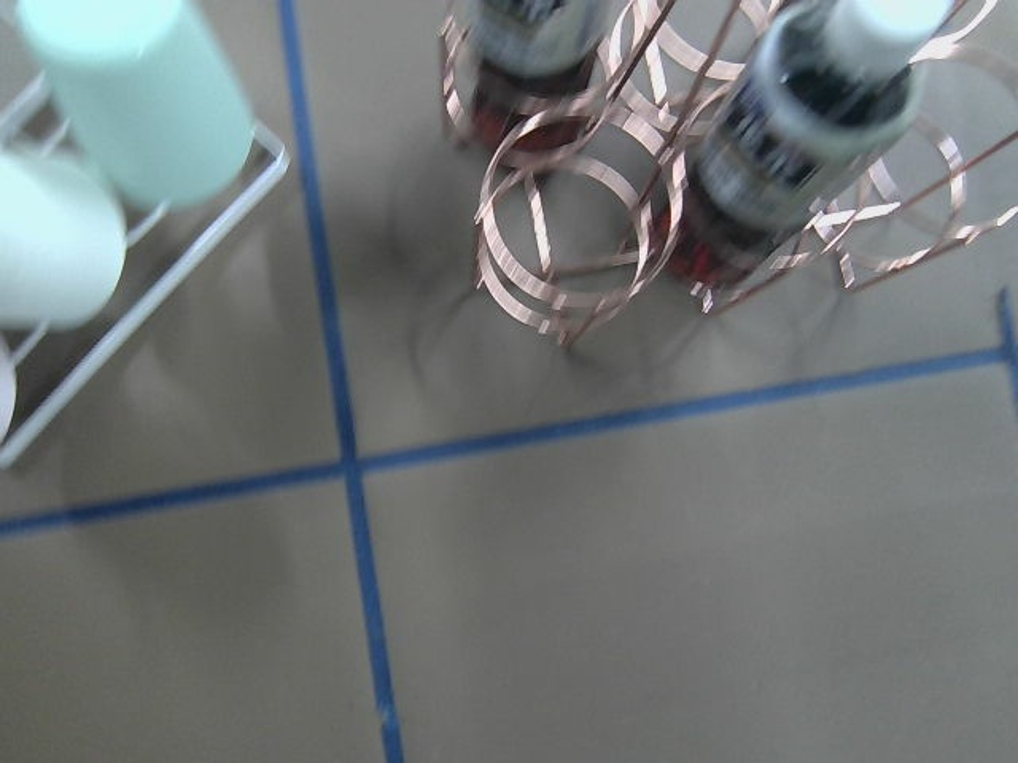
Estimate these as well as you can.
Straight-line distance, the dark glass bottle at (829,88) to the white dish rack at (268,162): 0.282 meters.
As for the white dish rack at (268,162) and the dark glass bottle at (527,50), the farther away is the white dish rack.
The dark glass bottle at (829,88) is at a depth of 0.269 meters.
